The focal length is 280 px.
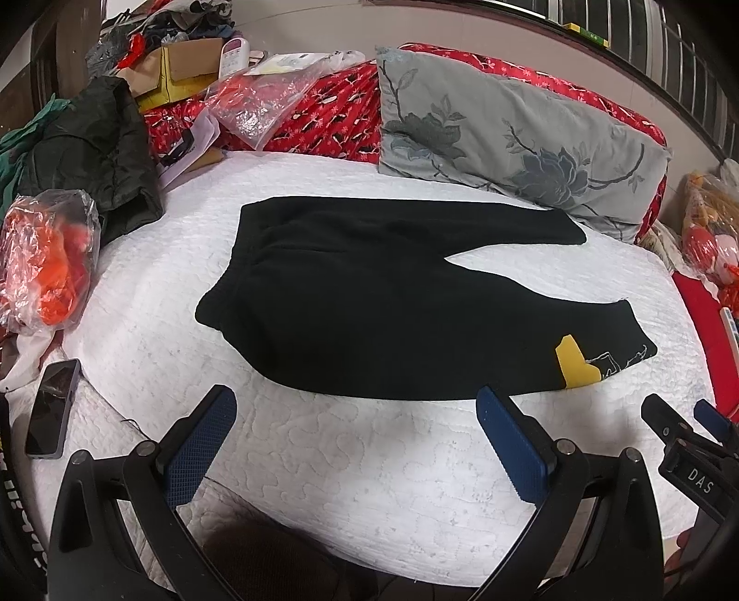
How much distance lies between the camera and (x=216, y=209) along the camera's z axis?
0.419 m

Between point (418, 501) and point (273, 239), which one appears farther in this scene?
point (273, 239)

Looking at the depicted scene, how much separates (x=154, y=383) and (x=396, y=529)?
0.257 m

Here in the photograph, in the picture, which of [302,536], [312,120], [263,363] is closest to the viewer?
[302,536]

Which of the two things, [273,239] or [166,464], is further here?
[273,239]

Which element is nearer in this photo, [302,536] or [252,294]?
[302,536]

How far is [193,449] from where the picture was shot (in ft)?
0.226

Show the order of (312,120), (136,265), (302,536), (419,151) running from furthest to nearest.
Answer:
1. (312,120)
2. (419,151)
3. (136,265)
4. (302,536)

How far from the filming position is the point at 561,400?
211mm

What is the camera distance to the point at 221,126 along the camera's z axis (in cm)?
60.0

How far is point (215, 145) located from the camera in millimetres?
643

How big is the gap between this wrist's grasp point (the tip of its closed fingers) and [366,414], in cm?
9.6

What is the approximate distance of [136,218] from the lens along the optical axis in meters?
0.400

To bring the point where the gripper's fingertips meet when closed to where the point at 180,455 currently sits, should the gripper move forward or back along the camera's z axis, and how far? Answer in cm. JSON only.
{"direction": "back", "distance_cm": 6.9}

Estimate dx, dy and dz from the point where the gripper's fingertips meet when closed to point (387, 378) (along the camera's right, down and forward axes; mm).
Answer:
(24, 25, 95)

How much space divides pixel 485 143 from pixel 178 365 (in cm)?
57.5

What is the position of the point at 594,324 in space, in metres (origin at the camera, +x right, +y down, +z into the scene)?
(0.289, 0.024, 0.260)

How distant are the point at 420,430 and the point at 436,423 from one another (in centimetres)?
1.4

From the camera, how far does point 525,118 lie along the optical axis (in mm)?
362

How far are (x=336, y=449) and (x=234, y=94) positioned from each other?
82.1 centimetres

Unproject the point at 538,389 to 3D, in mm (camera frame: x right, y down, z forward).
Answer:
(165, 78, 216)

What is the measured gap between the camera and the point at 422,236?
1.035 feet

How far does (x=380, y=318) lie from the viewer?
10.14 inches

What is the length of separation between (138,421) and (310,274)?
0.781ft

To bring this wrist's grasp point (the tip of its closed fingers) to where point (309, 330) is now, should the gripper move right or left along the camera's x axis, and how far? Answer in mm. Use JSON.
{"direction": "left", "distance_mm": 42}

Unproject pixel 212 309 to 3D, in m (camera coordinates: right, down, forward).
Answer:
(-0.131, 0.004, 0.233)

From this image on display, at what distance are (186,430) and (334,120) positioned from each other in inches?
27.01
